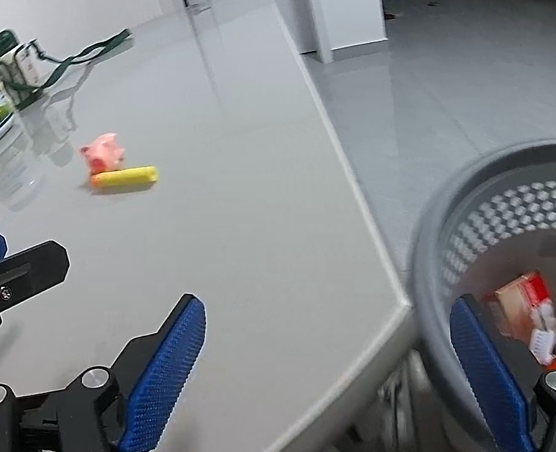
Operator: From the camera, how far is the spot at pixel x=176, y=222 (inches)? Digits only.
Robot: 10.1
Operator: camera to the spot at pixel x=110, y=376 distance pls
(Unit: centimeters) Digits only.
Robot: 7.7
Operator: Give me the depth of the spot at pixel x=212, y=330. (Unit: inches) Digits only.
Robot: 7.4
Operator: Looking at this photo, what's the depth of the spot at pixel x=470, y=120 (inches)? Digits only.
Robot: 57.5
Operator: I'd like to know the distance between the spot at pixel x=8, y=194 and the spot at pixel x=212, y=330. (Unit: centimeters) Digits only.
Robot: 39.1
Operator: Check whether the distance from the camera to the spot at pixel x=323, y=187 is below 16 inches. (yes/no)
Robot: yes
